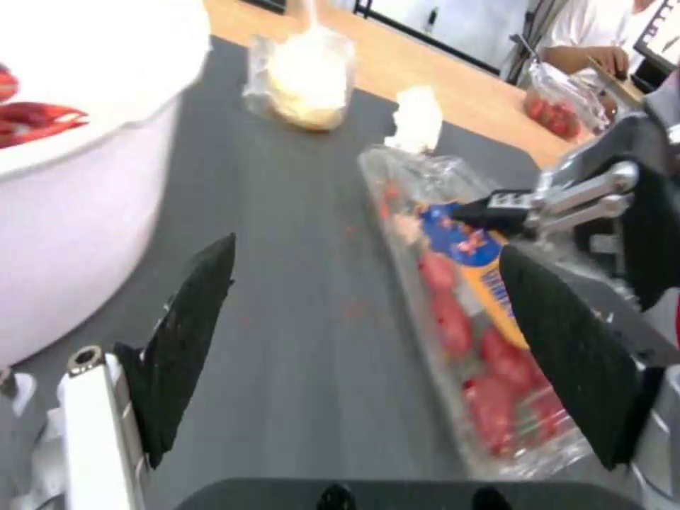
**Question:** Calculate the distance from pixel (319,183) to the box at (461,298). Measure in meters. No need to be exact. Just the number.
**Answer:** 0.14

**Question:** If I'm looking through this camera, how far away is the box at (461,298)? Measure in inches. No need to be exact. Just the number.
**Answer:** 8

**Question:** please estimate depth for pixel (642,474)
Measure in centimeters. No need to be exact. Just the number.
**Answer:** 7

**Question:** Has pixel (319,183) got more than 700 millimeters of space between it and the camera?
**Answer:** No

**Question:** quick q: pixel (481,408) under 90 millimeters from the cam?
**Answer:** No

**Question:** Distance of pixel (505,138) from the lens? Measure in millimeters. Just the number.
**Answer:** 520

